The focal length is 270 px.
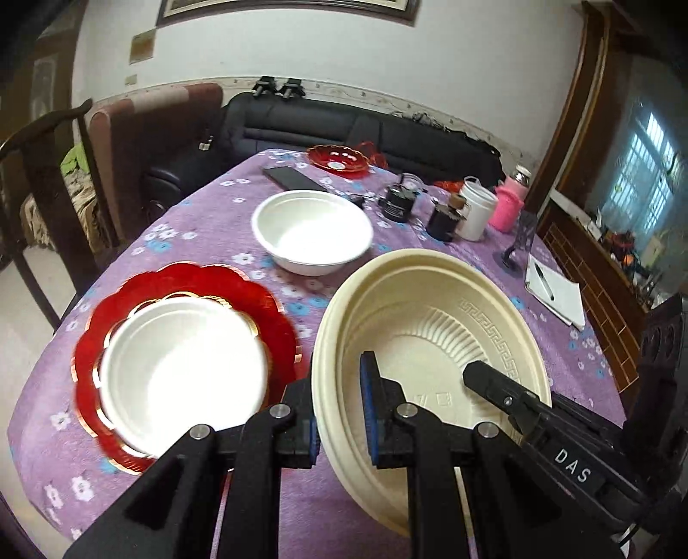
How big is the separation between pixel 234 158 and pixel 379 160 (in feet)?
3.113

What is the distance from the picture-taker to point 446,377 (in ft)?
0.523

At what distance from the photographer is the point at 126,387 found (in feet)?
0.443

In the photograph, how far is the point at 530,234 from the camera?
17.27 inches

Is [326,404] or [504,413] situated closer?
[326,404]

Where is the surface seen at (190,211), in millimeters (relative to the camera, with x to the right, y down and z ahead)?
(-248, -127, 363)

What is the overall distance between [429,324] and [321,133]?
1471mm

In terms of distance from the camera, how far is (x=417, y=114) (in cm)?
137.4

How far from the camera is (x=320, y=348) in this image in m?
0.092

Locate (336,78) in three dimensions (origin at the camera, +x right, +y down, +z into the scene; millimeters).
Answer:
(-45, -1332, 1273)

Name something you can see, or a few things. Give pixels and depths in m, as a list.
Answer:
- cream plate (430, 327): 0.164 m
- white tub (475, 213): 0.469 m
- phone stand (526, 231): 0.435 m
- black phone (295, 179): 0.524 m
- pink bottle (510, 207): 0.551 m
- small red dish (338, 158): 0.664 m

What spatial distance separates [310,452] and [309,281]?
267 mm

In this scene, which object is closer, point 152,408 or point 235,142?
point 152,408

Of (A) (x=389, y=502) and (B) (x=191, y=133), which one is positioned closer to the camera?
(A) (x=389, y=502)

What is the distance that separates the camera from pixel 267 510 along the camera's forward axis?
4.0cm

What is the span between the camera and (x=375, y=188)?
57.8 cm

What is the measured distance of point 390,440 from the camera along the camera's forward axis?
0.067 metres

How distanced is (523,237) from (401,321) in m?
0.453
